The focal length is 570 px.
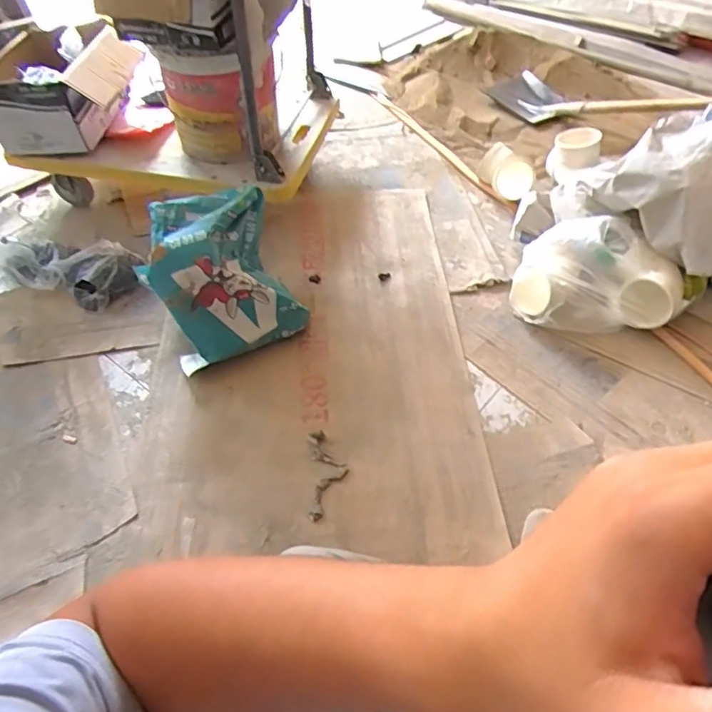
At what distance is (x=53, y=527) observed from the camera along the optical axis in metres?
1.038

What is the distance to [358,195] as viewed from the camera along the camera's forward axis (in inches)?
67.98

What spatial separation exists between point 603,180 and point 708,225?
0.783 feet

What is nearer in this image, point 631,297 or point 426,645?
point 426,645

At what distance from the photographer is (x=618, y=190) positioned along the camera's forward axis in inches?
49.38

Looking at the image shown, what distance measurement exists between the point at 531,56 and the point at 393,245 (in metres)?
1.191

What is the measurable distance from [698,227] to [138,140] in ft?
4.853

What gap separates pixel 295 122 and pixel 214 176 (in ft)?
1.024

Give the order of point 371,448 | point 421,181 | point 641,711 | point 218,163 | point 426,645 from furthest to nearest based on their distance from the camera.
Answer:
point 421,181 → point 218,163 → point 371,448 → point 426,645 → point 641,711

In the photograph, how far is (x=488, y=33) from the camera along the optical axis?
229.0 cm

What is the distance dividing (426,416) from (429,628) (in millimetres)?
1015

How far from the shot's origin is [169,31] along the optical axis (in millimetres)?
1249

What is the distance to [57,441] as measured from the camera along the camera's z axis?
1.195 m

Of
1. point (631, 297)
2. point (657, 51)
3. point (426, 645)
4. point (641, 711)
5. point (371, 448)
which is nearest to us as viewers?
point (641, 711)

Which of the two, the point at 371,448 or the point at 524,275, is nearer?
the point at 371,448

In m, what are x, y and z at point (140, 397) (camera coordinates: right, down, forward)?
(-0.479, 0.091, 1.263)

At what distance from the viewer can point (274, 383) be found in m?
1.269

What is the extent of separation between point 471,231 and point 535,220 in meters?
0.196

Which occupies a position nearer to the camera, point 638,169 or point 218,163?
point 638,169

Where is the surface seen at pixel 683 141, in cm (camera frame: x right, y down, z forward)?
(70.6, -46.1, 122.4)

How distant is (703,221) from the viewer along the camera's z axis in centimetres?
121.2

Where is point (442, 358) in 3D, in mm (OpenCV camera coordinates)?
(199, 6, 1305)

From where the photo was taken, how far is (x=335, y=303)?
1429mm
